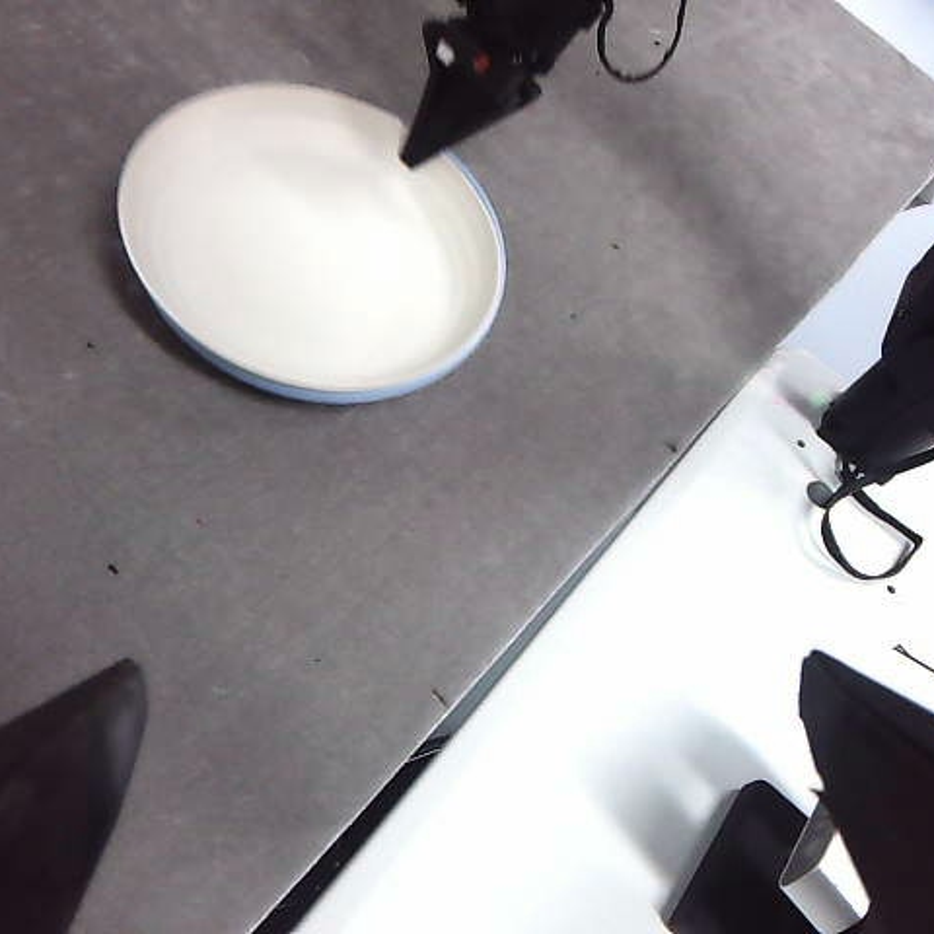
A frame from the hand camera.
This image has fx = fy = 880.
<question>width check, the white plate located at (298, 234) vs 0.09 metres: is it wider</question>
<answer>yes</answer>
<question>the blue plate located at (306, 388), width
I need it in metres. Leave out the unit.</question>
<answer>0.217</answer>
<question>Could you figure out which of the dark grey desk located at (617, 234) and the white plate located at (298, 234) is farther away?</question>
<answer>dark grey desk</answer>
